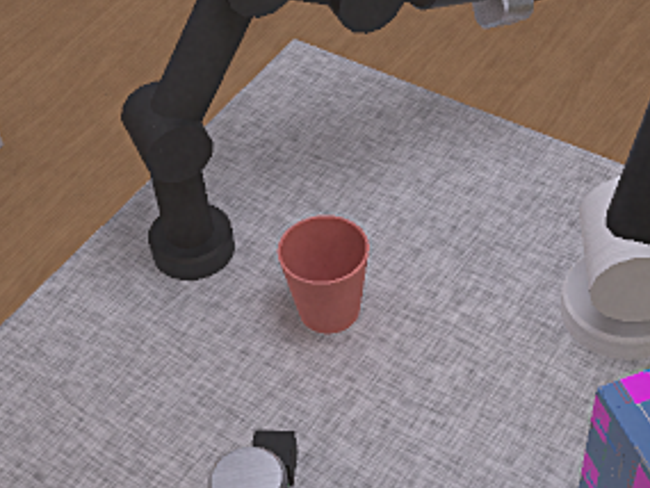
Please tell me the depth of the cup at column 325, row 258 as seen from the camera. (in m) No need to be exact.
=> About 1.2 meters.
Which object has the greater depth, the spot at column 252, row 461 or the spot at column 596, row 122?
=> The spot at column 596, row 122.
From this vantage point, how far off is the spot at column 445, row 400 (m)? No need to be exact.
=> About 1.2 meters.
